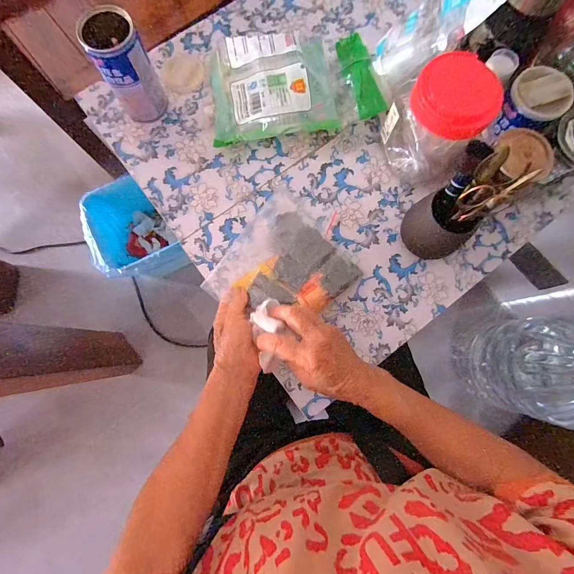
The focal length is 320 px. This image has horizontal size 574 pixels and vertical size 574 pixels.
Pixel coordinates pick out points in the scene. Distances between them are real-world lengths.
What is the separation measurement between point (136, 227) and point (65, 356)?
1.228 ft

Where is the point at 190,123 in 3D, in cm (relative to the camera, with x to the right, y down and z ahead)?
(-14.6, -24.9, 49.0)

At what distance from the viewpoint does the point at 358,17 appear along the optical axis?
20.75 inches

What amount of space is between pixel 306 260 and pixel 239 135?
206 mm

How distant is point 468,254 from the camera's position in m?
0.455

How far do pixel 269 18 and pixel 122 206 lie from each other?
58.3 cm

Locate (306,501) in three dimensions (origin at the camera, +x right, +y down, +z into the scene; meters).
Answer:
(0.018, 0.194, 0.293)

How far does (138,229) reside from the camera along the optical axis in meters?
0.911

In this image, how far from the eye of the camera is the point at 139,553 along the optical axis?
0.863ft

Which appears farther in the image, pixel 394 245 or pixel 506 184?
pixel 394 245

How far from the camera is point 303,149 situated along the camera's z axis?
0.483 metres

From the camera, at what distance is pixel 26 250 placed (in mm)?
1051

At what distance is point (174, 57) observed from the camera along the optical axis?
512 millimetres

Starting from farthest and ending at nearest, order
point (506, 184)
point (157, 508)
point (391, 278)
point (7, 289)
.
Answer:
point (7, 289) > point (391, 278) > point (506, 184) > point (157, 508)

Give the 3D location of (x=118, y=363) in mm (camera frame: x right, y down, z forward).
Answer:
(-475, 215, 907)

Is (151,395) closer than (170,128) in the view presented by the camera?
No

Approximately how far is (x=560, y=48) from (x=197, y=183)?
1.569ft

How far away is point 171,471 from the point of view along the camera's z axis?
0.987ft

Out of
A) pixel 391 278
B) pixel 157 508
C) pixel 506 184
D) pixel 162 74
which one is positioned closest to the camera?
pixel 157 508

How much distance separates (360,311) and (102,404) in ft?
3.405

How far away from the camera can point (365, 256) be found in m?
0.452

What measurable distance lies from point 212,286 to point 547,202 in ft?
1.640

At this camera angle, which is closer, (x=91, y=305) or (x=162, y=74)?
(x=162, y=74)
